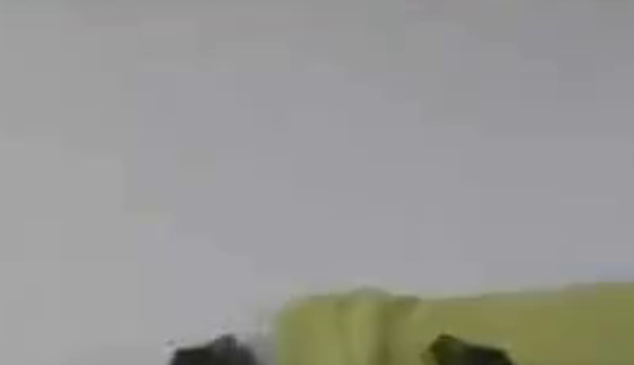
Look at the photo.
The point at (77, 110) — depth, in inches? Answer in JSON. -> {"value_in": 14.7}
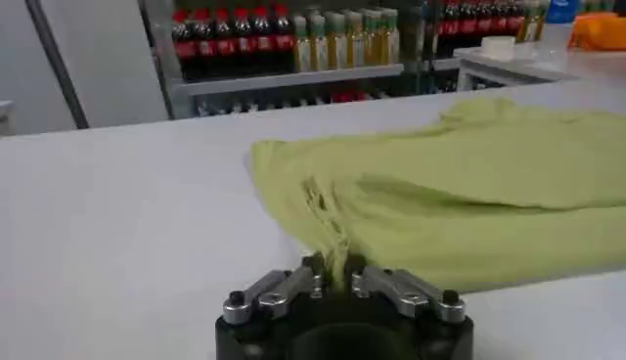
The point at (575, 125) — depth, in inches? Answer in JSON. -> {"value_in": 17.6}
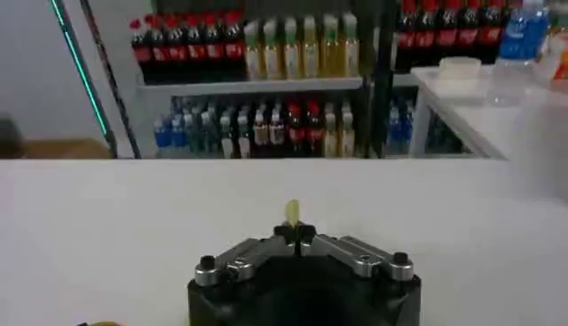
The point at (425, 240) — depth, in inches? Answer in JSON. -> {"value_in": 11.8}
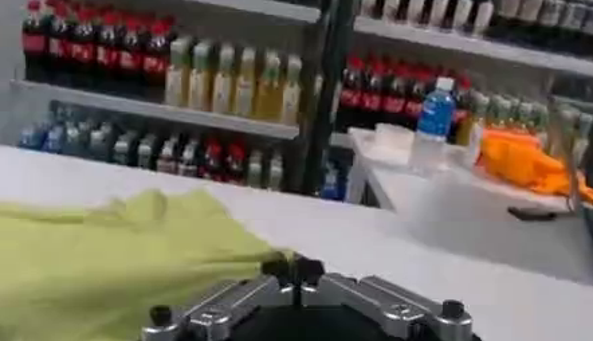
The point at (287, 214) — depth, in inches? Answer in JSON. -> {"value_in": 25.1}
